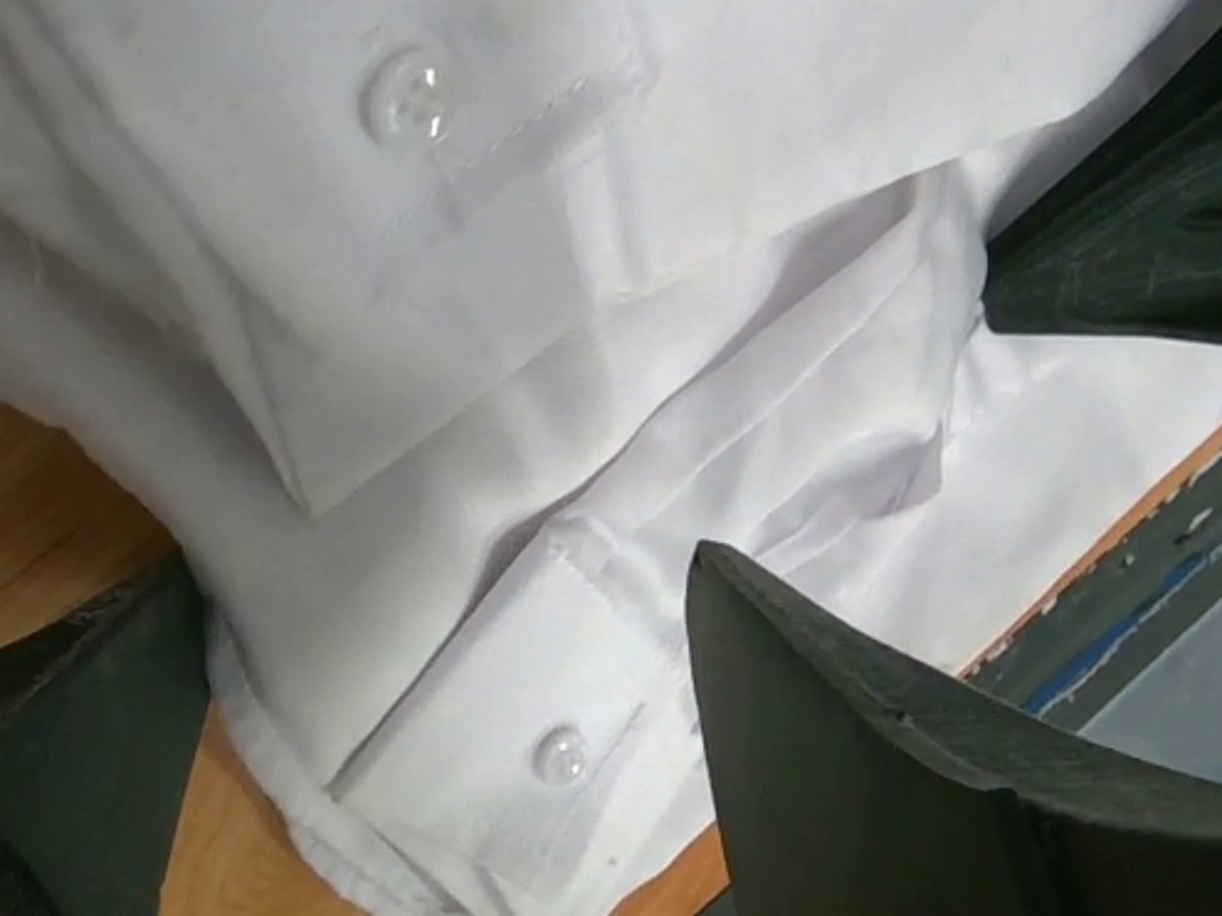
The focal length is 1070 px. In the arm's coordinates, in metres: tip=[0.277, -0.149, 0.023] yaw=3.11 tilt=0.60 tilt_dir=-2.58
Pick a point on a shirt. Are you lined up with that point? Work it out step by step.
Shirt: at (435, 174)
Going straight down, the gripper lands at: (436, 547)
Offset right in the image ≈ -0.003 m
Offset up in the image ≈ 0.057 m
Image right, in the arm's axes = (cos(yaw), sin(yaw)) = (cos(3.11), sin(3.11)) = (-1.000, 0.032)
Image up, in the arm's axes = (-sin(yaw), cos(yaw)) = (-0.032, -1.000)
Move = offset right × image right + offset up × image up = -0.003 × (-1.000, 0.032) + 0.057 × (-0.032, -1.000) = (0.001, -0.057) m
Target = tip + move = (0.277, -0.149) + (0.001, -0.057) = (0.278, -0.206) m
Distance to move = √(0.001² + (-0.057)²) = 0.057 m
Lined up (within 0.02 m)? 0.057 ≥ 0.02, so no
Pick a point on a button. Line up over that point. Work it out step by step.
Button: at (406, 104)
Going straight down, the gripper lands at: (436, 547)
Offset right in the image ≈ -0.007 m
Offset up in the image ≈ 0.065 m
Image right, in the arm's axes = (cos(yaw), sin(yaw)) = (cos(3.11), sin(3.11)) = (-1.000, 0.032)
Image up, in the arm's axes = (-sin(yaw), cos(yaw)) = (-0.032, -1.000)
Move = offset right × image right + offset up × image up = -0.007 × (-1.000, 0.032) + 0.065 × (-0.032, -1.000) = (0.005, -0.065) m
Target = tip + move = (0.277, -0.149) + (0.005, -0.065) = (0.282, -0.214) m
Distance to move = √(0.005² + (-0.065)²) = 0.065 m
Lined up before the move (within 0.02 m)? 0.065 ≥ 0.02, so no
